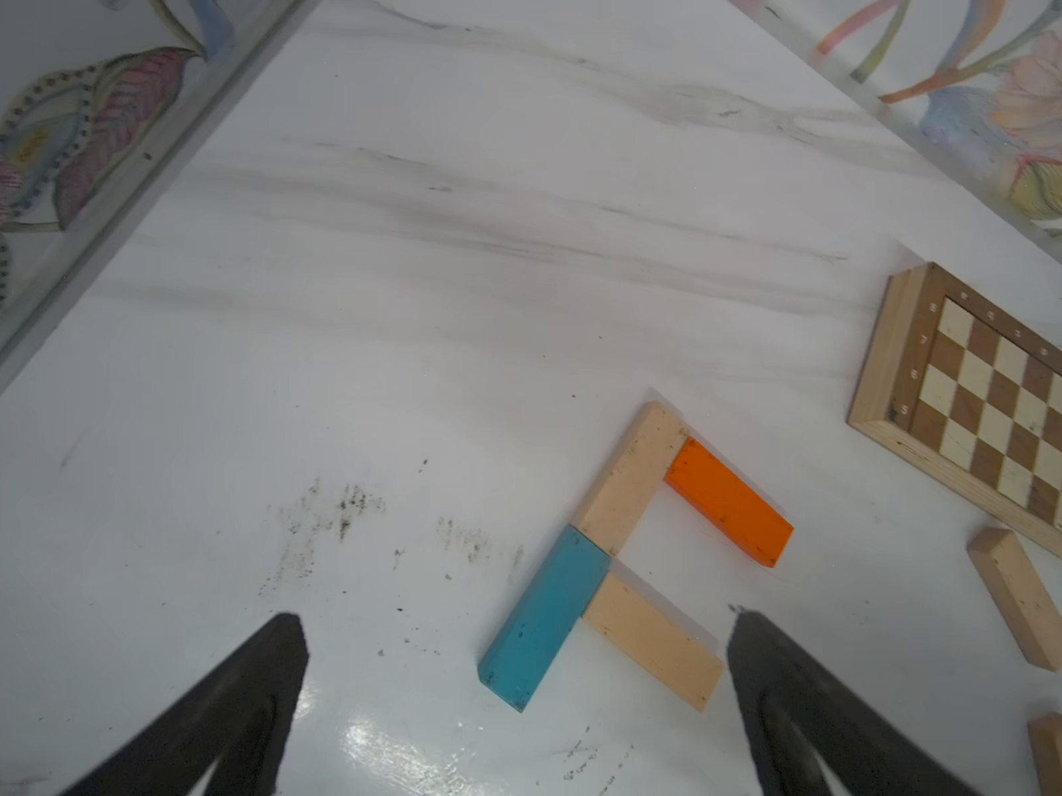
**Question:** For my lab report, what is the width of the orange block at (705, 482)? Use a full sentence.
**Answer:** The physical width of the orange block at (705, 482) comes out to 1.2 inches.

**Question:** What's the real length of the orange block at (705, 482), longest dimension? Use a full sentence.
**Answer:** End to end, the orange block at (705, 482) spans about 3.5 inches.

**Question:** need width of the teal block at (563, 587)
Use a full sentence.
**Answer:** The teal block at (563, 587) is roughly 1.3 inches across.

